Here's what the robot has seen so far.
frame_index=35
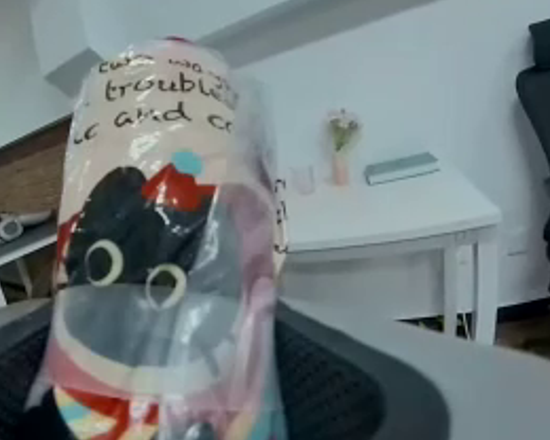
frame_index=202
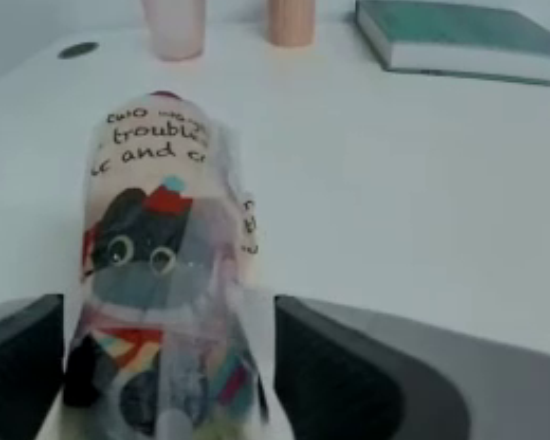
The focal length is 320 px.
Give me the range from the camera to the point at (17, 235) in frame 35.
1.54 m.
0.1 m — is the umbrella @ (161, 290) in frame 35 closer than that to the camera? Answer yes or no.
yes
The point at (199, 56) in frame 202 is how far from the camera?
Somewhere near 0.33 m.
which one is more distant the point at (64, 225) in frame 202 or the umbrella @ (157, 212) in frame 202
the point at (64, 225) in frame 202
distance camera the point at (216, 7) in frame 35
The camera is 1.09 m from the point at (216, 7) in frame 35.
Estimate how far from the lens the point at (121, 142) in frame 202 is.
Close to 0.12 m.
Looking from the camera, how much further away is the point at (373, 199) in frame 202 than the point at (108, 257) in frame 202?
by 0.10 m
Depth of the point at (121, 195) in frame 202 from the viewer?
I'd estimate 0.10 m.
